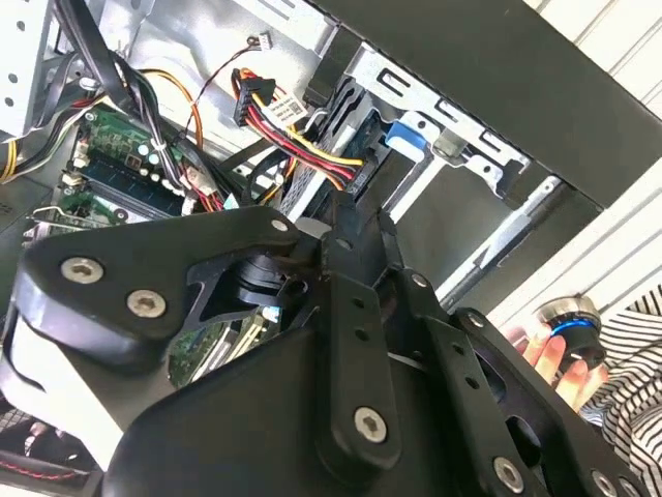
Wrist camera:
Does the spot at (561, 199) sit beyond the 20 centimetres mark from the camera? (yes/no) no
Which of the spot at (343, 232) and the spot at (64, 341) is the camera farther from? the spot at (343, 232)
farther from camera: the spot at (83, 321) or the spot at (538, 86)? the spot at (538, 86)
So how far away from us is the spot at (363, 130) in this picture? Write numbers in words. nineteen centimetres
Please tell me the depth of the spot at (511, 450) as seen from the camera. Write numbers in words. seven centimetres
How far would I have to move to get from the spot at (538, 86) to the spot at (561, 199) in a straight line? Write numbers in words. five centimetres
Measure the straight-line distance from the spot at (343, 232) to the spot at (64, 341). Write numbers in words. eight centimetres
